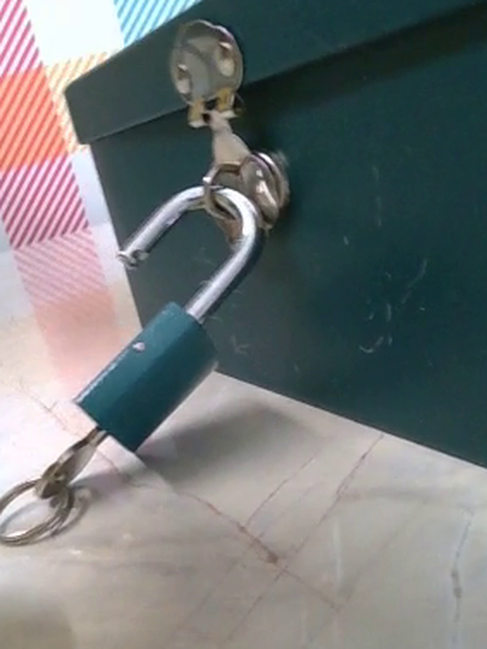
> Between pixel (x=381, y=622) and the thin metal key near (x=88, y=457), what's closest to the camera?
Pretty sure it's pixel (x=381, y=622).
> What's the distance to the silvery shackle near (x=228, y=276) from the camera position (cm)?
Depth: 12.2 centimeters.
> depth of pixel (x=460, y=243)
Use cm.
Somewhere near 9.3 centimeters.
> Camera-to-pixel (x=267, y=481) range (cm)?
About 11.0 centimeters.
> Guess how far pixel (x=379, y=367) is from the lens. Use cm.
Approximately 11.4 centimeters.
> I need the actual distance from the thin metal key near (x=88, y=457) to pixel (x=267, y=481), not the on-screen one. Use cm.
Straight line: 4.0 centimeters.
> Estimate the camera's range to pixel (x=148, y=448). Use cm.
It's about 13.3 centimeters away.
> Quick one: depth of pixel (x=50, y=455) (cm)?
Approximately 14.0 centimeters.
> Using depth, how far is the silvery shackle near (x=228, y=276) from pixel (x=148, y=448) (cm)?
Approximately 3.8 centimeters.
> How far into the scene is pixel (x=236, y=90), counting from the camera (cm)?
I'd say 12.0 centimeters.
